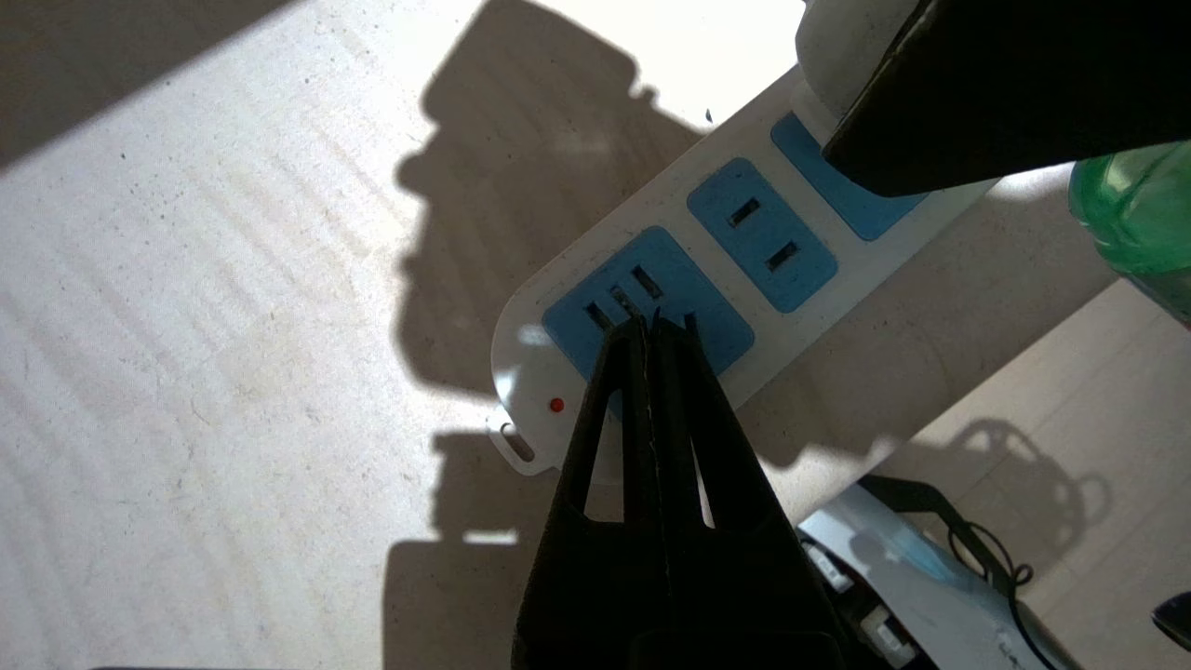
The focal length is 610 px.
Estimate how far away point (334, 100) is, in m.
0.17
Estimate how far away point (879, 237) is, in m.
0.15
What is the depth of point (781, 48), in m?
0.17
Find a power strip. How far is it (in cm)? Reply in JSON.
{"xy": [707, 241], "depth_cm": 14.1}
